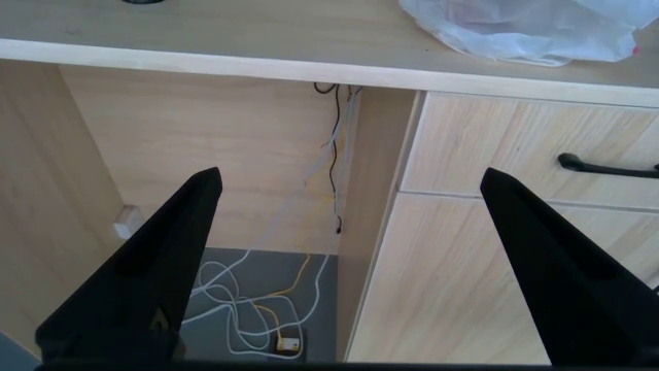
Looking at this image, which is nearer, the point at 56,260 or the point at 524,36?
the point at 524,36

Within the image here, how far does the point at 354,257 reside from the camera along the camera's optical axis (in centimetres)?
73.0

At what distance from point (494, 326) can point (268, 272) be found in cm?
73.8

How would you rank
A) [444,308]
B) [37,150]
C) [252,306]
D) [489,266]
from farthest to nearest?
[252,306] > [37,150] > [444,308] > [489,266]

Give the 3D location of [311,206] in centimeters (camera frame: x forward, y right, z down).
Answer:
(106.8, -5.5, 4.3)

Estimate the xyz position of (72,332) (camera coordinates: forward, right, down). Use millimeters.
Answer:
(63, -49, 26)

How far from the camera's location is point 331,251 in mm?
1235

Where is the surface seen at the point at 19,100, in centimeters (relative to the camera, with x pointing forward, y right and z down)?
(68.6, -64.4, -19.4)

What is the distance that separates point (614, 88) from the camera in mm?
307

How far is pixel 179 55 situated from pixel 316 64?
12.3cm

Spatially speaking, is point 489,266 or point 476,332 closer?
point 489,266

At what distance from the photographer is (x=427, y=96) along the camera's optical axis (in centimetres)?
31.9

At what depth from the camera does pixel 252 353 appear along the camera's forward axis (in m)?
1.007

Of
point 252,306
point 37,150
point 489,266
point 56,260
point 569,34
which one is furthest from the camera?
point 252,306

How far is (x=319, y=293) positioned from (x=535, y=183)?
0.852 m

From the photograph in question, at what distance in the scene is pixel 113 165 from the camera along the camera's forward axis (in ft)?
3.148

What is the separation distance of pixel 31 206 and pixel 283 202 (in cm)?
62.0

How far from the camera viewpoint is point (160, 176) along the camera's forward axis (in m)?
0.989

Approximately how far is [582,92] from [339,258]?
93.7 cm

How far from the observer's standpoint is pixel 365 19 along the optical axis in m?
0.400

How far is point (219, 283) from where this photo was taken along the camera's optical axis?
3.698 feet

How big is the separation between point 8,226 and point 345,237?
0.783m

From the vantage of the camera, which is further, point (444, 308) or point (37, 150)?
point (37, 150)
